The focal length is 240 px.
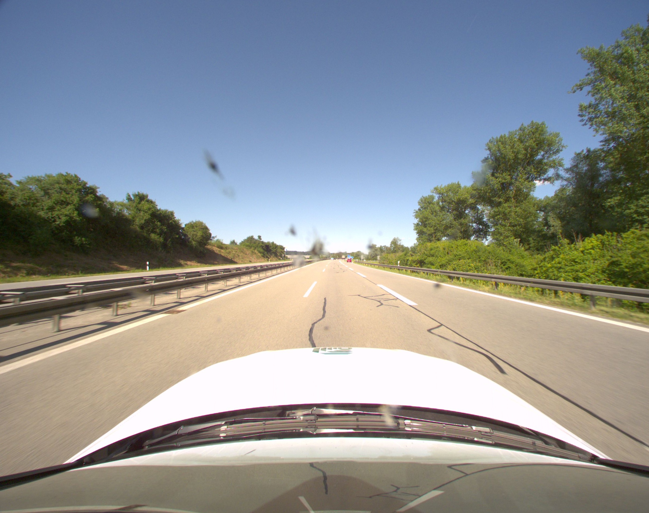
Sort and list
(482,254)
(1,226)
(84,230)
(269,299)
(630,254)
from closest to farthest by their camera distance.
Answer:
1. (269,299)
2. (630,254)
3. (1,226)
4. (84,230)
5. (482,254)

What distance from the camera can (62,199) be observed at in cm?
2369

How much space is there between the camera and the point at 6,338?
456cm

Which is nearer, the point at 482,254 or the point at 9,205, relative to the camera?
the point at 9,205

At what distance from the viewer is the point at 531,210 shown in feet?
185

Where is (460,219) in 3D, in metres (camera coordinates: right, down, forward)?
(42.72, -11.51, 78.65)

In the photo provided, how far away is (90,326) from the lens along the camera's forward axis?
5533mm

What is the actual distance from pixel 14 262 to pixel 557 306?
34.1m

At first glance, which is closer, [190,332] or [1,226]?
[190,332]

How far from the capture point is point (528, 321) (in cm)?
567

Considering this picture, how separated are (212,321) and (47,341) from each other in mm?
2800

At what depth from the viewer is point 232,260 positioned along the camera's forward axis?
5793 centimetres

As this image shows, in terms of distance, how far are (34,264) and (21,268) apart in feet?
4.57

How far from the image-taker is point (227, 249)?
216ft

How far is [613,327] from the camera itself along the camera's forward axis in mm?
5134

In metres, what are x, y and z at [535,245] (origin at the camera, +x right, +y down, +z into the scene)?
(47.41, -2.17, 55.79)

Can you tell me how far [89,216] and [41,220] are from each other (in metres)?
3.96

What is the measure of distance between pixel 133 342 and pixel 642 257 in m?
19.9

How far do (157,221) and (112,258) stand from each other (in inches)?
442

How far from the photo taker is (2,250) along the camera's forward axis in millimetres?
19355

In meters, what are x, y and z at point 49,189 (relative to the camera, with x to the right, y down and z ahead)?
(-27.59, -6.42, 23.98)

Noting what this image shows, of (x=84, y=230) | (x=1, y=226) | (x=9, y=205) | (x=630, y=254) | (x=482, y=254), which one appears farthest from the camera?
(x=482, y=254)

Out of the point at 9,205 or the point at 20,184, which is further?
the point at 20,184
